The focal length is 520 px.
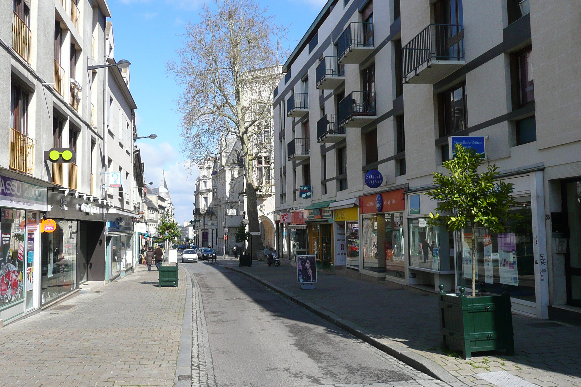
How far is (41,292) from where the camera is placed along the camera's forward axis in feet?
44.8

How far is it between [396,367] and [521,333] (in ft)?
9.89

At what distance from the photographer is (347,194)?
24.1m

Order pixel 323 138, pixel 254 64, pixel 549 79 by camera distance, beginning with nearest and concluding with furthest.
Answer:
pixel 549 79 < pixel 323 138 < pixel 254 64

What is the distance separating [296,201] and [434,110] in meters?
19.5

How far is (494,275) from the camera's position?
41.3ft

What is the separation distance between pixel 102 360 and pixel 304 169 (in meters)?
25.2

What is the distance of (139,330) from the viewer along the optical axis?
35.3 feet

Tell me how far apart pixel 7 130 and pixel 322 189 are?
19083mm

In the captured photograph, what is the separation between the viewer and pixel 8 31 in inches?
431

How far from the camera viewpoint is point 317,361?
320 inches

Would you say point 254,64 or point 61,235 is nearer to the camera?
point 61,235

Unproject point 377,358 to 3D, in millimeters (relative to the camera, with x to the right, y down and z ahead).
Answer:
(1364, 2596, 8297)

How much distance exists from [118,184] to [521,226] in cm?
1588

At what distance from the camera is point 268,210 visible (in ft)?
186

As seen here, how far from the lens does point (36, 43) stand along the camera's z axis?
1311 centimetres

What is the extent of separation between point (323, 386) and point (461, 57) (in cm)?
1023

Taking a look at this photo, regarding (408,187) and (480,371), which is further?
(408,187)

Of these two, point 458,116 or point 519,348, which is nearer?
point 519,348

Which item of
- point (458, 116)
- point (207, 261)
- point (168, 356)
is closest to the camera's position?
point (168, 356)

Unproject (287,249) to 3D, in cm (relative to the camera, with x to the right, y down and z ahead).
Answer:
(-23, 409, 3797)

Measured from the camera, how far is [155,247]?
32.9m

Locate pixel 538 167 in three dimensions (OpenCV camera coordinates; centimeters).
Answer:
(508, -53, 1072)
